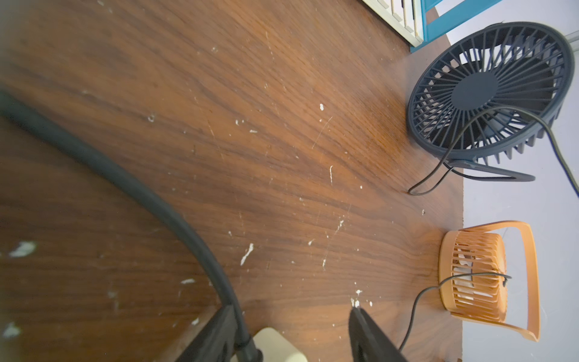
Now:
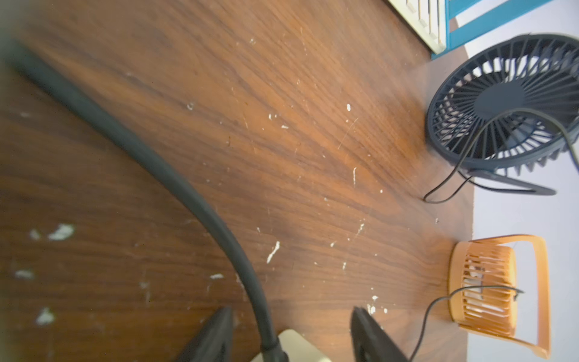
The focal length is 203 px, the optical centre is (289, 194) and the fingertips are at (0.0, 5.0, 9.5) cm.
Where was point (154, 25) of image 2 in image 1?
[109, 42]
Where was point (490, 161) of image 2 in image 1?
[469, 151]
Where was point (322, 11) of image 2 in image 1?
[288, 13]
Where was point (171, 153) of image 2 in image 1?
[134, 165]
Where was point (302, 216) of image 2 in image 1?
[276, 217]
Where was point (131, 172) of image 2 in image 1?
[93, 187]
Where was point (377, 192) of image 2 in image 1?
[357, 188]
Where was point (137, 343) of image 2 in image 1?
[107, 350]
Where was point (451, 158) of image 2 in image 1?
[432, 150]
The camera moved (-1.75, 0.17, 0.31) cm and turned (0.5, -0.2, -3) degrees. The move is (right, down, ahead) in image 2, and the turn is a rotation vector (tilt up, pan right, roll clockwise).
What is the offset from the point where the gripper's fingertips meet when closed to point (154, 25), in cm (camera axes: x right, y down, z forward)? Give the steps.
In image 1: (109, 42)
Lens distortion: small
Without the rotation = (109, 42) rotated by (-0.5, 0.2, 3) degrees = (120, 36)
Disparity in x = 120 − 154 = -34 px
Pixels from centre = 120 − 289 = -169 px
Depth = (focal length × move right − pixels from centre × move ahead) ÷ disparity = (203 × (-1.75) − (-169) × 0.31) ÷ (-34) = (-355.25 − (-52.39)) ÷ (-34) = -302.86 ÷ (-34) = 8.9 cm
Right of the camera ≈ -5.9 cm
Down from the camera ≈ -7.0 cm
Offset = (right, down, depth) − fingertips = (-5.9, -7.0, 8.9) − (0.0, 5.0, 9.5) = (-5.9, -12.0, -0.6) cm
Is that point where the fingertips would close? no
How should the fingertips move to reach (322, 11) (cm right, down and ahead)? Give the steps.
In image 1: (288, 13)
Lens distortion: small
Without the rotation = (288, 13) rotated by (-0.5, 0.2, 3) degrees = (298, 16)
Disparity in x = 298 − 322 = -24 px
Pixels from centre = 298 − 289 = 9 px
Depth = (focal length × move right − pixels from centre × move ahead) ÷ disparity = (203 × (-1.75) − 9 × 0.31) ÷ (-24) = (-355.25 − 2.79) ÷ (-24) = -358.04 ÷ (-24) = 14.9 cm
Right of the camera ≈ 2.4 cm
Down from the camera ≈ -12.6 cm
Offset = (right, down, depth) − fingertips = (2.4, -12.6, 14.9) − (0.0, 5.0, 9.5) = (2.4, -17.6, 5.4) cm
Is that point where the fingertips would close? no
